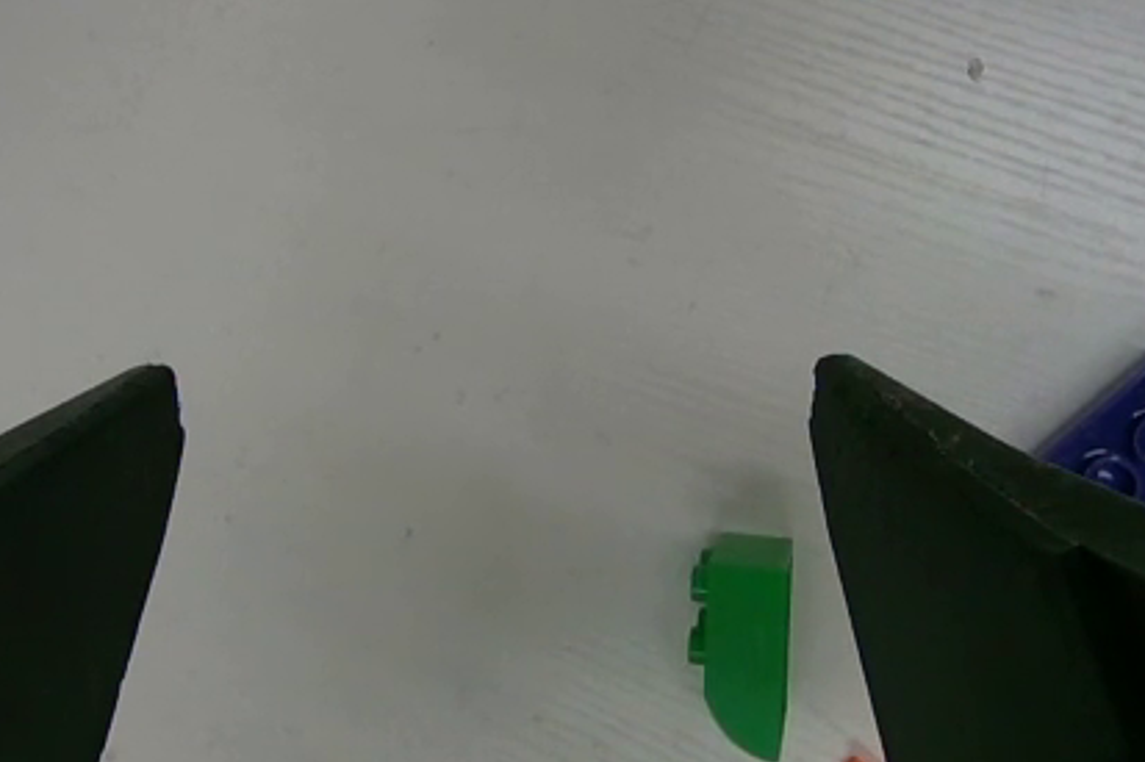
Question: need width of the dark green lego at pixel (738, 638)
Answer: Just about 25 mm.

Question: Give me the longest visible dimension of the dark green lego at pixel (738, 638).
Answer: Somewhere around 50 mm.

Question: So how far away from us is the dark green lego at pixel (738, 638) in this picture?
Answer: Close to 269 mm.

